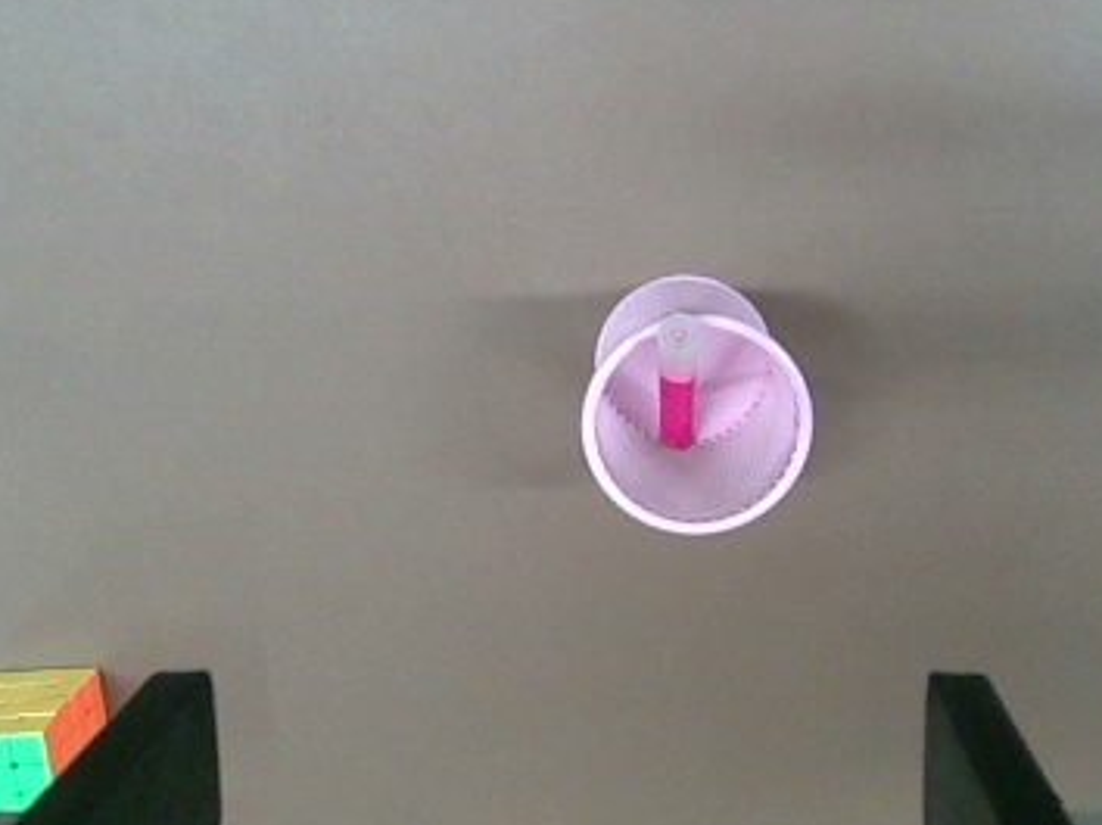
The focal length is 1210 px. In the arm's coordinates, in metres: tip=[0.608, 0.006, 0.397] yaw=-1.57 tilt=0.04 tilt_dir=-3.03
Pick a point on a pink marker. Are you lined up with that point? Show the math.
Pink marker: at (680, 337)
Where the gripper would land: (620, 349)
Gap right in the picture: about 0.022 m
Gap up in the picture: about 0.007 m
Picture right, in the arm's axes = (cos(yaw), sin(yaw)) = (cos(-1.57), sin(-1.57)) = (0.001, -1.000)
Picture up, in the arm's axes = (-sin(yaw), cos(yaw)) = (1.000, 0.001)
Move = gap right * picture right + gap up * picture up = 0.022 * (0.001, -1.000) + 0.007 * (1.000, 0.001) = (0.007, -0.022) m
Goal = tip + move = (0.608, 0.006) + (0.007, -0.022) = (0.615, -0.016) m
Distance to move = sqrt(0.007^2 + (-0.022)^2) = 0.023 m
Lined up (within 0.02 m)? 0.023 >= 0.02, so no
